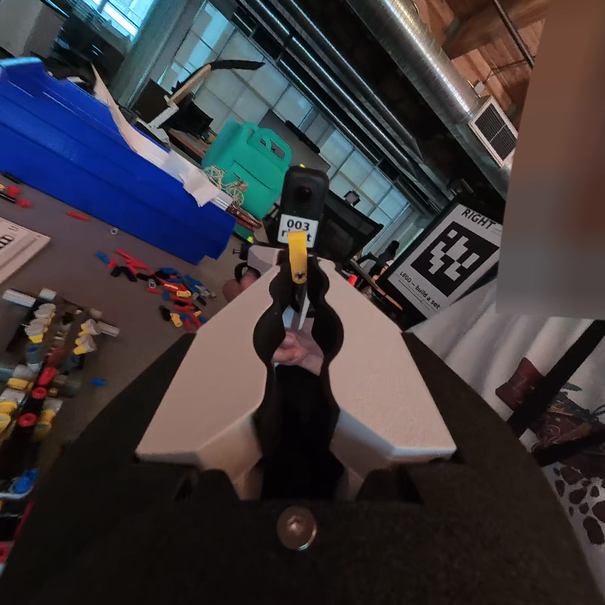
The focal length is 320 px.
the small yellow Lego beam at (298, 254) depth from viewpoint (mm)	150
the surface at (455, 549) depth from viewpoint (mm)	47
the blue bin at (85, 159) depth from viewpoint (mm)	368
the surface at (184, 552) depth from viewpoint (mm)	47
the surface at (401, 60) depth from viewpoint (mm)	3319
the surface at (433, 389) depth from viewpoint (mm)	79
